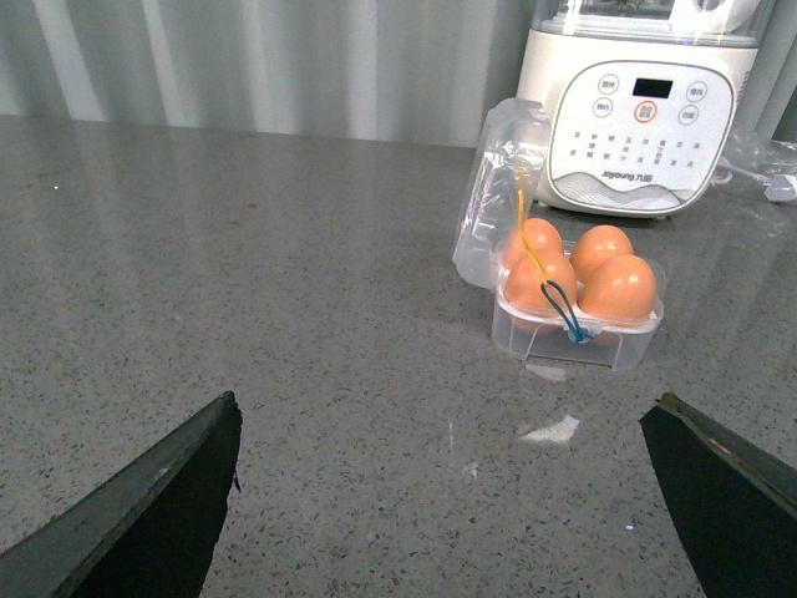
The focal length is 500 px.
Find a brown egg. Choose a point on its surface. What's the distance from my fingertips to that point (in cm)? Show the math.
Where the fingertips would meet: pixel (441, 411), depth ≈ 10.2 cm
Brown egg: pixel (618, 293), depth ≈ 29.2 cm
Forward = object depth - fingertip depth = 29.2 - 10.2 = 19.0 cm
Right of the fingertips ≈ 12.1 cm
Down from the fingertips ≈ -2.9 cm
Straight-line distance = sqrt(forward^2 + right^2 + down^2) = sqrt(19.0^2 + 12.1^2 + (-2.9)^2) = 22.7 cm
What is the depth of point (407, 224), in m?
0.49
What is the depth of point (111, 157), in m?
0.64
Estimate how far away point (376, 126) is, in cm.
74.9
